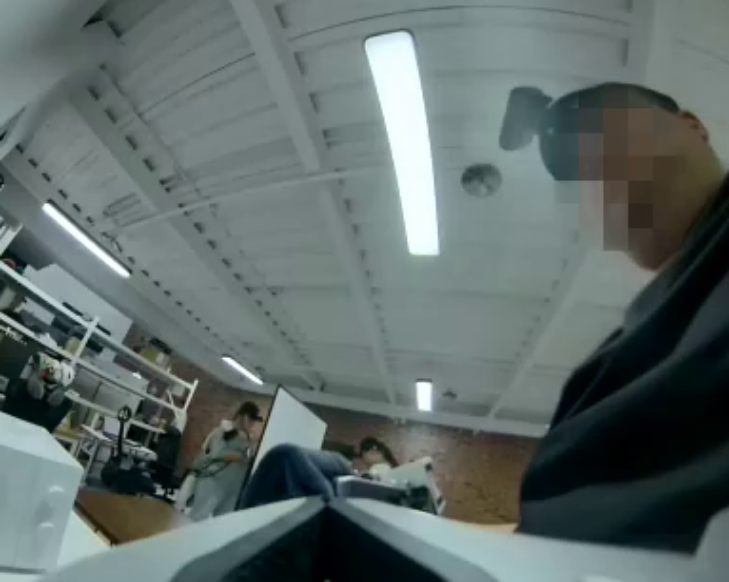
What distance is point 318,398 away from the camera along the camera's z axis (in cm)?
427.8

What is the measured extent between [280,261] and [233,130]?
1201mm

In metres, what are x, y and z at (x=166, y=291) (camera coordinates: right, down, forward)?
(-2.586, -0.094, 3.304)

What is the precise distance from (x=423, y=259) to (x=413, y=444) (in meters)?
2.888

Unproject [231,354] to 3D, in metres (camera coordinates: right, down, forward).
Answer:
(-2.043, 0.934, 4.047)

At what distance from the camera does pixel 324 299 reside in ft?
9.503

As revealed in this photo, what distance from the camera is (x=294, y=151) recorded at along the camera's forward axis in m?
1.711

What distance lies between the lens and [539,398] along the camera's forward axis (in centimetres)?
350.6

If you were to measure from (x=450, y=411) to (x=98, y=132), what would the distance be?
16.378 ft

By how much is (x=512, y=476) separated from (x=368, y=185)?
4041mm

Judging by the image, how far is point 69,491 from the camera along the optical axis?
0.264 metres

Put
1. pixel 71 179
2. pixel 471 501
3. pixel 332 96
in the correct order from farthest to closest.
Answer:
pixel 471 501 > pixel 71 179 > pixel 332 96

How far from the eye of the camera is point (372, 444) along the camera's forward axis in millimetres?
1810

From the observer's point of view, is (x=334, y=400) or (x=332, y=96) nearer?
(x=332, y=96)

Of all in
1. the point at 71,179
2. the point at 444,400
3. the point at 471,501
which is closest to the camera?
the point at 71,179

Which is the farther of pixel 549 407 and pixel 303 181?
pixel 549 407

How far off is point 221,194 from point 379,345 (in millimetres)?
2115

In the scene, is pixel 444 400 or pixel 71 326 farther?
pixel 444 400

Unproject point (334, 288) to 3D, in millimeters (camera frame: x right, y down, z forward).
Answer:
(-281, -31, 2729)

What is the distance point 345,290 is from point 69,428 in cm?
269.1

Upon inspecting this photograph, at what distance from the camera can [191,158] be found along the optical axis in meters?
1.782

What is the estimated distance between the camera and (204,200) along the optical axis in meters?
1.979

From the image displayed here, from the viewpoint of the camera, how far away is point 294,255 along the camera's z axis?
97.18 inches
